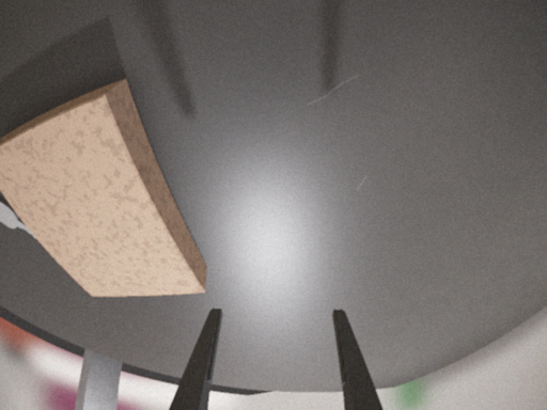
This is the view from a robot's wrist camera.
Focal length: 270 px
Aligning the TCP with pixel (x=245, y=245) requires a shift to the left.
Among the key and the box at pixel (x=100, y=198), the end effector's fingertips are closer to the box.
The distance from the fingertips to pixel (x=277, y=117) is 85 millimetres.
